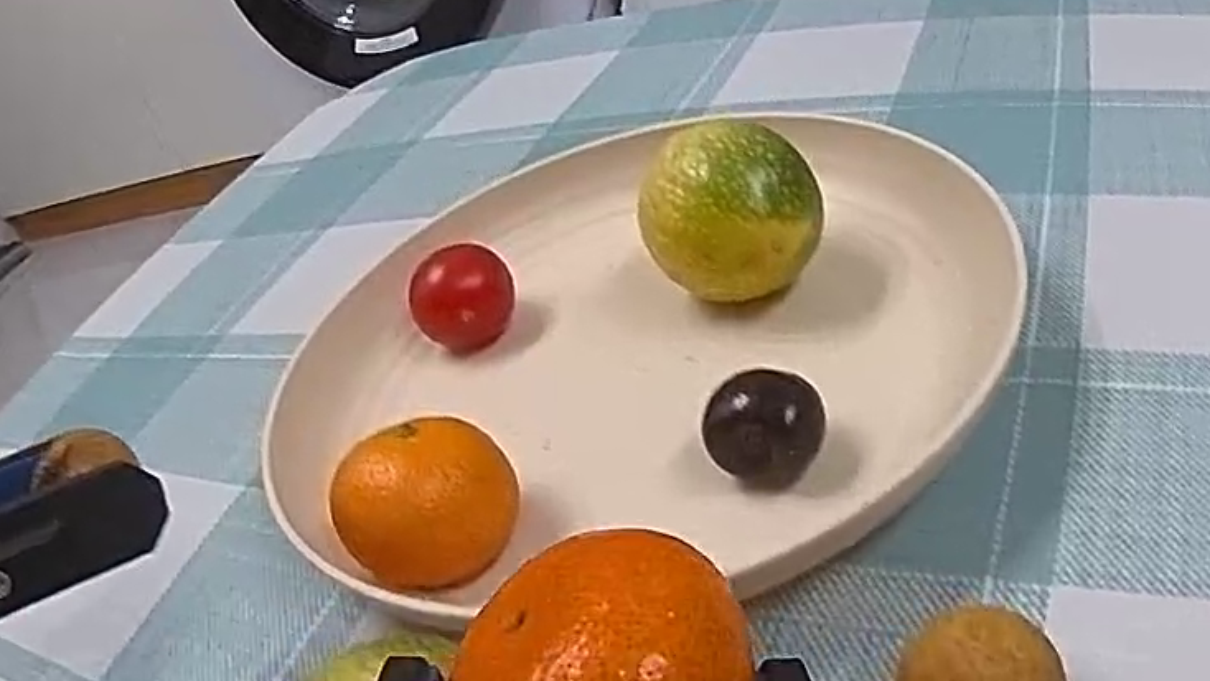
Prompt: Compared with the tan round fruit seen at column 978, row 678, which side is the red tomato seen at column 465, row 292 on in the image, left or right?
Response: Left

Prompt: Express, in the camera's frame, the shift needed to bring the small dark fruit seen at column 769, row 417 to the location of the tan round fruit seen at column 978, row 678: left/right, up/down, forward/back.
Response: 0.022 m to the right, 0.041 m down and 0.063 m back

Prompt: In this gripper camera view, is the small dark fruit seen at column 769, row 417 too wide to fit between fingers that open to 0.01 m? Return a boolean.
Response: True

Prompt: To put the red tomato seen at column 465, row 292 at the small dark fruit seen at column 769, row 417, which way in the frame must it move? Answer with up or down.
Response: Down

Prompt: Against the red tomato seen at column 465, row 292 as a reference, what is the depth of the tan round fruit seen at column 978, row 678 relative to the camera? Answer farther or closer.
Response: Closer

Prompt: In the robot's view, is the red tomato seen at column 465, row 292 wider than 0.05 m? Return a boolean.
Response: False

